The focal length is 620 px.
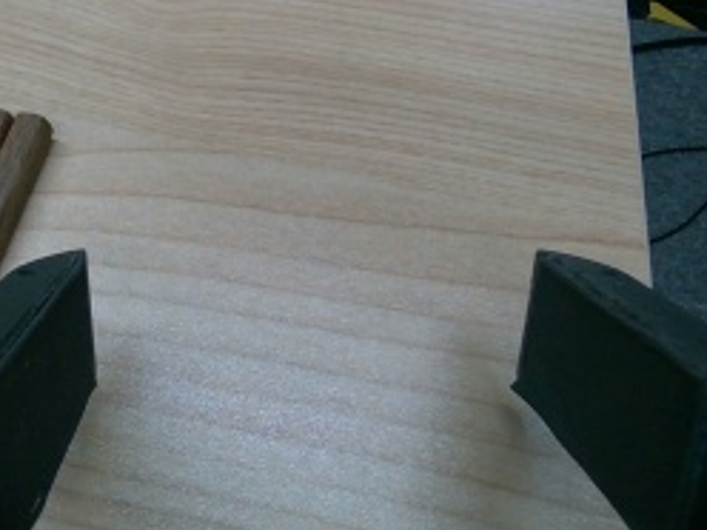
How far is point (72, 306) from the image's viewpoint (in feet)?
0.26

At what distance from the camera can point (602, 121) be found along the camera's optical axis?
147 millimetres

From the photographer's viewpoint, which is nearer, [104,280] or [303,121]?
[104,280]

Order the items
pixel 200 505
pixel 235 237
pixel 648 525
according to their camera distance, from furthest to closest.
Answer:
pixel 235 237 → pixel 200 505 → pixel 648 525

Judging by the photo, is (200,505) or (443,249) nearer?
(200,505)

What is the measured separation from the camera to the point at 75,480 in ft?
0.31

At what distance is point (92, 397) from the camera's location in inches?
4.02

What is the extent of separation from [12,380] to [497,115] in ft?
0.38

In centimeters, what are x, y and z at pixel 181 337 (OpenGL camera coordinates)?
(-3.1, -1.3, -10.8)

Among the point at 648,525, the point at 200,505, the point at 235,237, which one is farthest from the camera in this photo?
the point at 235,237

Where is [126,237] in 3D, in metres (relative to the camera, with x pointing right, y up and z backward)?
(-0.044, 0.005, -0.115)

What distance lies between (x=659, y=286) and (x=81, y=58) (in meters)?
0.84

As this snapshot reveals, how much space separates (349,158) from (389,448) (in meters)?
0.06

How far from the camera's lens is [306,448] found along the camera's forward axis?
105 millimetres

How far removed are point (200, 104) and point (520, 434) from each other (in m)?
0.09

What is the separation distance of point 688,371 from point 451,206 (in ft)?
0.21

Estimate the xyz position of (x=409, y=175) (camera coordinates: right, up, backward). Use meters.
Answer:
(0.011, 0.019, -0.132)

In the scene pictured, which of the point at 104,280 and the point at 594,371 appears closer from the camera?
the point at 594,371

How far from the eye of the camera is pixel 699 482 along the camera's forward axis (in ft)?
0.23

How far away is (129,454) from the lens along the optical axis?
99 mm

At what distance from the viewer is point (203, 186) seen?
0.401 ft

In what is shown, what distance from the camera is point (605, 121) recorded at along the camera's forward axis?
14.7cm

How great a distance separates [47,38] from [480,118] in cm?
10.0
